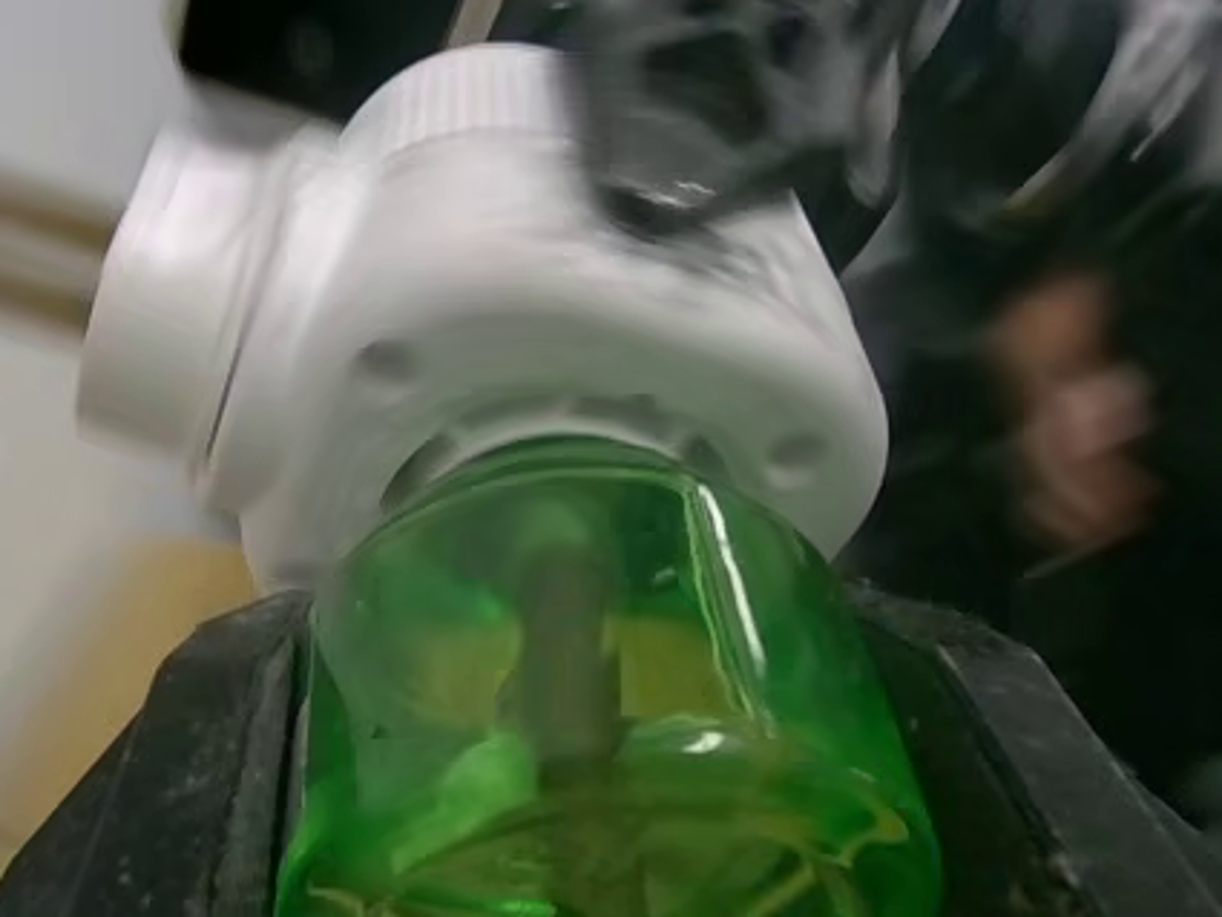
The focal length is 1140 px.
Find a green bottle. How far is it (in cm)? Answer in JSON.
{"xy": [616, 840], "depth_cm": 6.9}
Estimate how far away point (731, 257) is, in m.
0.095
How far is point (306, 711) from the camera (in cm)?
7.6
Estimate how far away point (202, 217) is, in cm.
9.8
